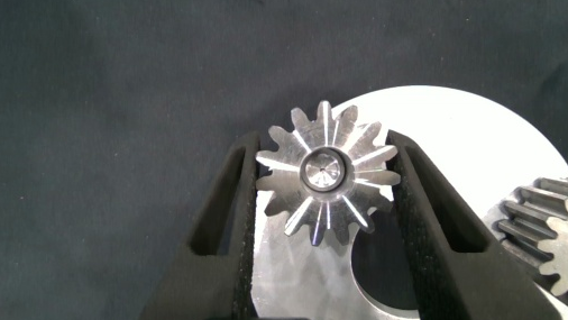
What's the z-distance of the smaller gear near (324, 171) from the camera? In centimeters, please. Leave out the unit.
10.4
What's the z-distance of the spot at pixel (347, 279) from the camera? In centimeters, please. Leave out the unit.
15.2
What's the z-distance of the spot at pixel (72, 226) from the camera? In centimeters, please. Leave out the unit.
17.0
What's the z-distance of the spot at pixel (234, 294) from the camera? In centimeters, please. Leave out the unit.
6.9
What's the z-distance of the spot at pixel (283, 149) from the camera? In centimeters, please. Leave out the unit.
10.5
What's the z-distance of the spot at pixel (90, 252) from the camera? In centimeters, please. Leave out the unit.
17.0
